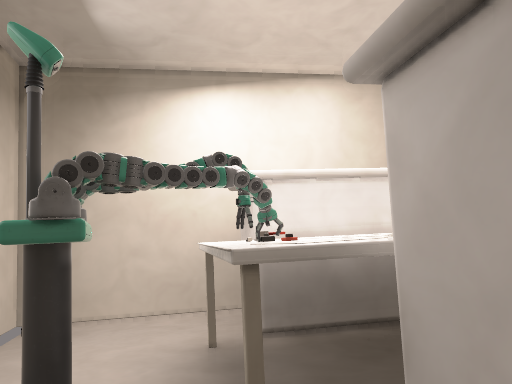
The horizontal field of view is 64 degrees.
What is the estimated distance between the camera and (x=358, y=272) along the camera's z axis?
340.4 cm

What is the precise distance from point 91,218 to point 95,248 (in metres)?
0.31

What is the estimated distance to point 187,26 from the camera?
365.1 cm

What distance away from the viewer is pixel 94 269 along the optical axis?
13.759 ft

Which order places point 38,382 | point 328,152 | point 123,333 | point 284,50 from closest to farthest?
point 38,382 < point 123,333 < point 284,50 < point 328,152

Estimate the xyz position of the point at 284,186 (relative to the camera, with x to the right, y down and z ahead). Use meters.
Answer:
(0.233, -0.045, 3.367)

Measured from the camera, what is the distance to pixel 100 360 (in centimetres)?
273.8

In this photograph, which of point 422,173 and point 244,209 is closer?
point 422,173

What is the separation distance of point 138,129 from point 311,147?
6.376ft

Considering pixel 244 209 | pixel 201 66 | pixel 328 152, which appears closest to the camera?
pixel 244 209

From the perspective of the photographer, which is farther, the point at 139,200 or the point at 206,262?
the point at 139,200

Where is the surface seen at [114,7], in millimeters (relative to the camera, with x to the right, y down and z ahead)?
(-1132, -1476, 3299)

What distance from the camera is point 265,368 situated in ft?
7.90

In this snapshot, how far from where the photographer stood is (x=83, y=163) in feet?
4.70

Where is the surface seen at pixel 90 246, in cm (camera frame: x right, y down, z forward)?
(-168.9, 55.6, 421.1)

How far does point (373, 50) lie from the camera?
3.511ft

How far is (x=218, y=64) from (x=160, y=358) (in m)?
3.06

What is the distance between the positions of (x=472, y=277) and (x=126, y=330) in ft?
10.97

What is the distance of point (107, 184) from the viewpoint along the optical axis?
58.73 inches

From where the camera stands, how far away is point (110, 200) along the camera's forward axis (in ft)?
14.10

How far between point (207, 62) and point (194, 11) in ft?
3.33

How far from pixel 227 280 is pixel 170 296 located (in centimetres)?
61.6
